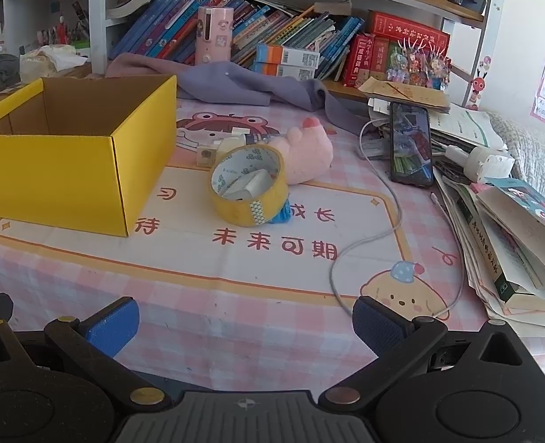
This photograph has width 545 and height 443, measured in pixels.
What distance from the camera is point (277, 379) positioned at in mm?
309

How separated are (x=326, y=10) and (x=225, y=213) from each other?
66.6cm

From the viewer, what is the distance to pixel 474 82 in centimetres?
63.8

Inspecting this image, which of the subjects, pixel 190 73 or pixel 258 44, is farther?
pixel 258 44

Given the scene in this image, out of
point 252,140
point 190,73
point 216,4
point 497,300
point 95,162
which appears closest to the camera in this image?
point 95,162

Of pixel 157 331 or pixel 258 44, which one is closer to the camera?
pixel 157 331

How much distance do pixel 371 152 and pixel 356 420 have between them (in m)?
0.548

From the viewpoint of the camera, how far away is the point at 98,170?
0.274 meters

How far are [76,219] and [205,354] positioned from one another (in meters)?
0.197

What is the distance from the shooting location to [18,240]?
295 mm

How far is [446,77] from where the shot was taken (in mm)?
712

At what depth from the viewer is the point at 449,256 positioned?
0.383 m

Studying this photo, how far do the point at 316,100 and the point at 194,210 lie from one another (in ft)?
1.421

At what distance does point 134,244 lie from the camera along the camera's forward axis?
0.325m

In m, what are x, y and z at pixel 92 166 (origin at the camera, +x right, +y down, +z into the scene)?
(-0.165, -0.051, 0.271)

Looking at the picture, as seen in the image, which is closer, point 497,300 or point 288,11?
point 497,300

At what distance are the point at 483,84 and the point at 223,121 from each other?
62.9 cm

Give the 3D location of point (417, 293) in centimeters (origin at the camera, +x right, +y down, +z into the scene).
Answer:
(15.8, 7.6, 32.8)

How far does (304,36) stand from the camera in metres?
0.719

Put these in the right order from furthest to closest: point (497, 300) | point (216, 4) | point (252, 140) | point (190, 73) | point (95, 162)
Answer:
point (216, 4), point (190, 73), point (252, 140), point (497, 300), point (95, 162)

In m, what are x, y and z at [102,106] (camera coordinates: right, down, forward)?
(-0.255, -0.177, 0.435)

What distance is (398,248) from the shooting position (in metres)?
0.381

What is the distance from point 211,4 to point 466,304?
810 mm
